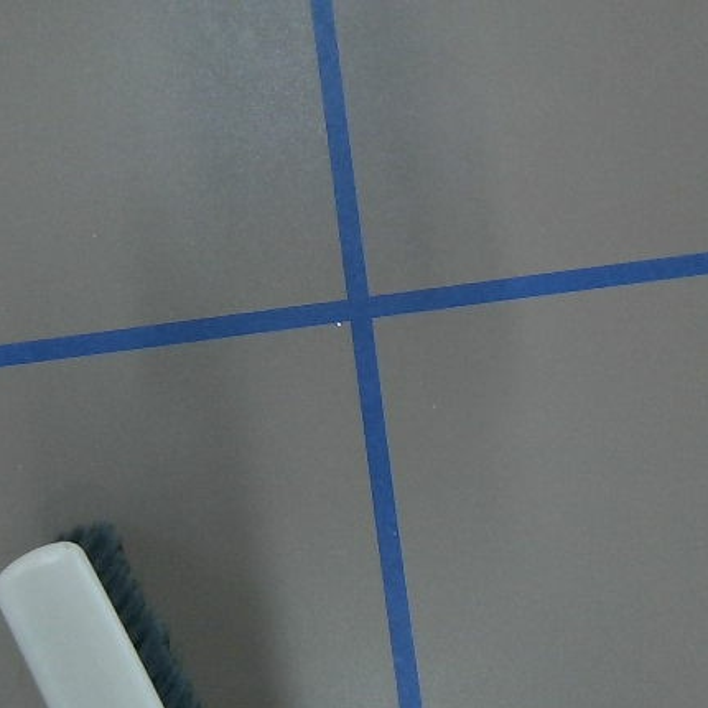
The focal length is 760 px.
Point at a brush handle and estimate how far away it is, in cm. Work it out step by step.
Location: (94, 684)
Endpoints: (48, 704), (139, 658)
Apparent span = √((139 - 48)² + (704 - 658)²) = 102 px
Physical span ≈ 3.8 cm
Depth = focal length · physical span / apparent span = 760 · 3.8 / 102 = 28.3 cm
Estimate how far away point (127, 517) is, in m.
0.341
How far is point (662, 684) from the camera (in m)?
0.335
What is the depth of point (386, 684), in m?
0.336
